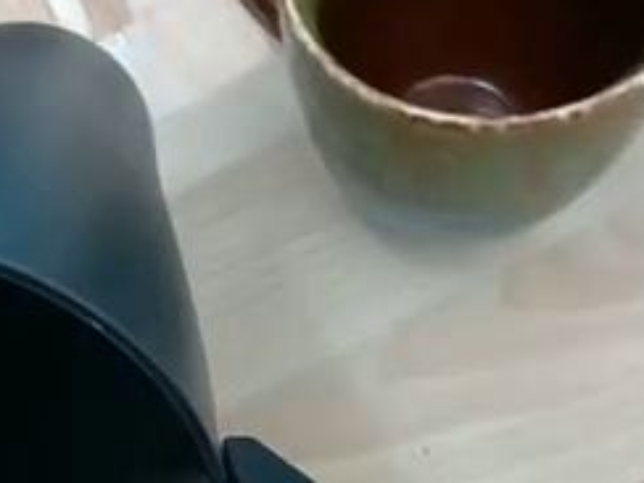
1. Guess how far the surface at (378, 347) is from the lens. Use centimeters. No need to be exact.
Estimated at 30cm.
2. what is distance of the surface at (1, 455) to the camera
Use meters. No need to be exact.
Maybe 0.15m.
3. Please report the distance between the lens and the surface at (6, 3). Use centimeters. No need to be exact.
The depth is 55cm.
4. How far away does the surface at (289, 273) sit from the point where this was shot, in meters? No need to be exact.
0.32m or so.
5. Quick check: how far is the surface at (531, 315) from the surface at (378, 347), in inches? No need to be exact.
Somewhere around 2in.
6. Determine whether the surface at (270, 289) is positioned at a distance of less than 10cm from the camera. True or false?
false
